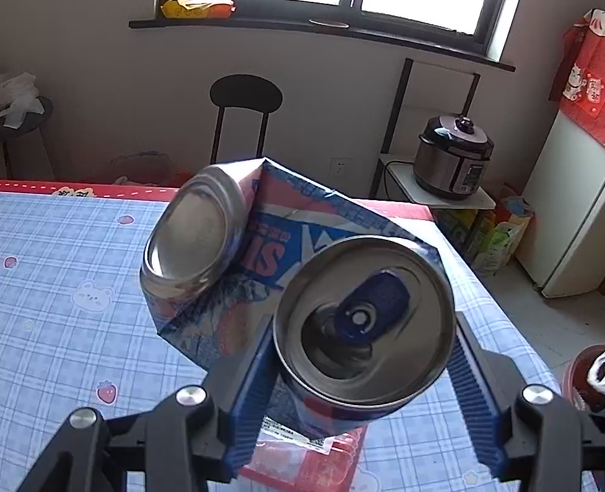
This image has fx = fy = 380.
**Question:** Is the red plastic packet at (301, 463) less than 2ft out from the lens?
a) No b) Yes
**Answer:** b

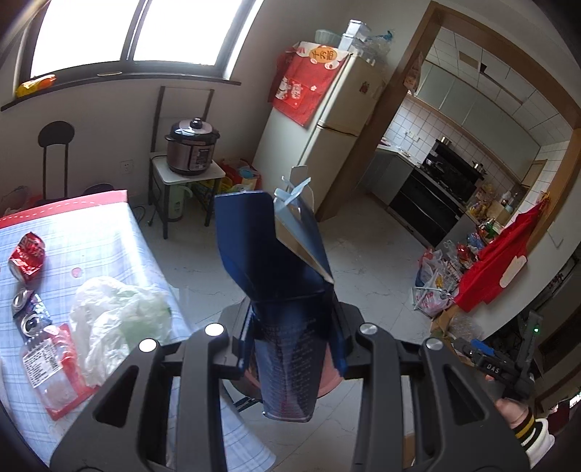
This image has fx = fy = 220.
**Question:** Is the table at (109, 232) less than 2ft out from the lens?
a) Yes b) No
**Answer:** a

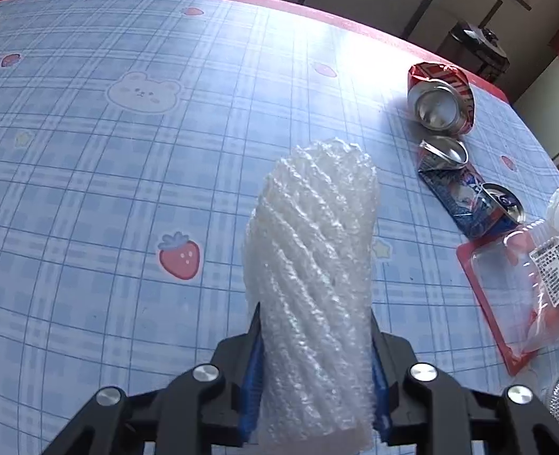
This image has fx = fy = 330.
**Question:** Is the spot at (350, 206) less than 0.8ft out from the lens?
a) No b) Yes
**Answer:** b

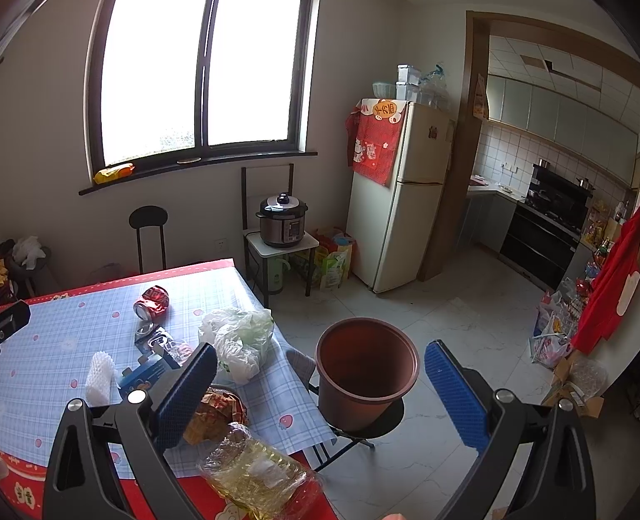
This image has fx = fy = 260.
**Question:** Is the spot at (480, 262) less than 14ft out from the lens?
a) No b) Yes
**Answer:** b

